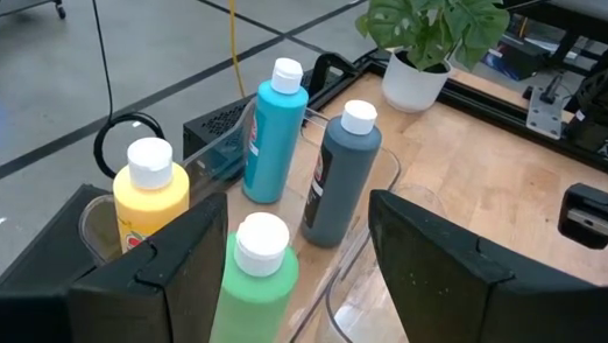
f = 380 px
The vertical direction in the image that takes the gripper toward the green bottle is down.
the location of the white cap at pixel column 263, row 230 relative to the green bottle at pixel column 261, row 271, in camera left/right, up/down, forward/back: 1 mm to the right, 22 mm up and 1 mm back
